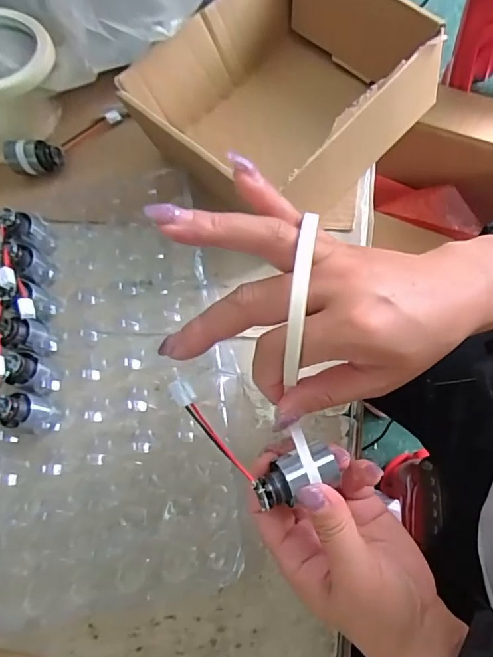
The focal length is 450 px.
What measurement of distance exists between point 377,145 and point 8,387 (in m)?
0.373

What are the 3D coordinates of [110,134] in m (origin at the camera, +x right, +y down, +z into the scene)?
(-0.115, -0.179, 0.501)

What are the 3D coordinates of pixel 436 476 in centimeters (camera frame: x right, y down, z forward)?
(22.8, 17.8, 48.2)

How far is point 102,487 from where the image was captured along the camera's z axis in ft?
1.202

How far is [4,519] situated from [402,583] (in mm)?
286

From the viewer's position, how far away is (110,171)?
48.2cm

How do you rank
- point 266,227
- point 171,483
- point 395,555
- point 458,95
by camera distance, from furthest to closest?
point 458,95, point 171,483, point 395,555, point 266,227

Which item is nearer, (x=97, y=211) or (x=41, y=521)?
(x=41, y=521)

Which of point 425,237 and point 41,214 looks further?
point 425,237

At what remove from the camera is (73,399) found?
0.401 meters

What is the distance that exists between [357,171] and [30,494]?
0.396m

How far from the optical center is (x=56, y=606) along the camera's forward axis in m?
0.338

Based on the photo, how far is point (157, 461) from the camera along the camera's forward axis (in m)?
0.357

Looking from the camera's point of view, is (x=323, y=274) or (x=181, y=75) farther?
(x=181, y=75)

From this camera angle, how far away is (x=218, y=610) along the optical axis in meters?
0.308

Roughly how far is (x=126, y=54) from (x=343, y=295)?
0.332 m

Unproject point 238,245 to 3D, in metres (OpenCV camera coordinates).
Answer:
(0.001, -0.034, 0.209)

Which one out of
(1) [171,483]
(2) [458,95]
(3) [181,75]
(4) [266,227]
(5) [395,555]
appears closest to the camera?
(4) [266,227]

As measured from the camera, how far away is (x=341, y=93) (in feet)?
1.532

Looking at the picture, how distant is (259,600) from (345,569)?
0.395ft

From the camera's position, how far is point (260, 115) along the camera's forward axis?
487mm

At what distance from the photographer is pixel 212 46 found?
0.456 metres

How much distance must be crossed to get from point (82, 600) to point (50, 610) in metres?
0.022
